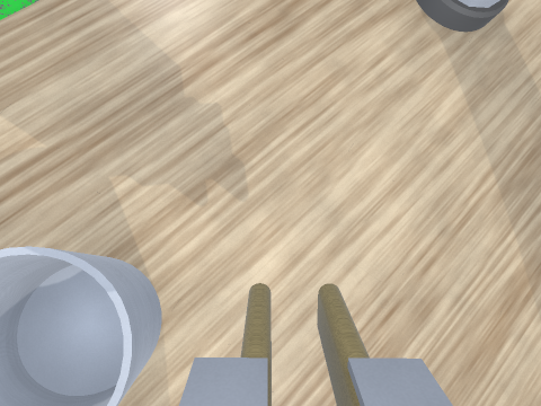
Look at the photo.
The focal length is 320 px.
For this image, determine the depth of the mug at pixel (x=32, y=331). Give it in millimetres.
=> 182 millimetres
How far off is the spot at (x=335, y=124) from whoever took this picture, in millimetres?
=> 250 millimetres
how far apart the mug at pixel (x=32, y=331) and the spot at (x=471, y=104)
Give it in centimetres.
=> 36.1 centimetres
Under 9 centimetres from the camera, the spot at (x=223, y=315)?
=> No
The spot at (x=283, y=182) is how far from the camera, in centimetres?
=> 23.3 centimetres
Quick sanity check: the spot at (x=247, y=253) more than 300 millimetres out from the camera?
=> No
